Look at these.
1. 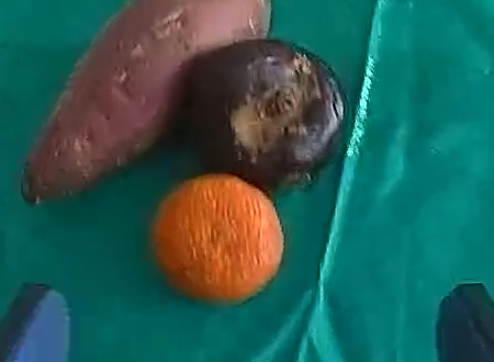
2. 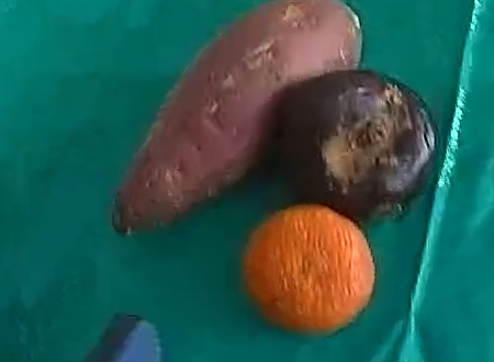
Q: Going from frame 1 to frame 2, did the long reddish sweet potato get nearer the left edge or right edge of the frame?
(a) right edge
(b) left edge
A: (a) right edge
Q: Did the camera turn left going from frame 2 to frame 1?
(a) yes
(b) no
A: (b) no
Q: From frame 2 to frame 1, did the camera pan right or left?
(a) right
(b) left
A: (a) right
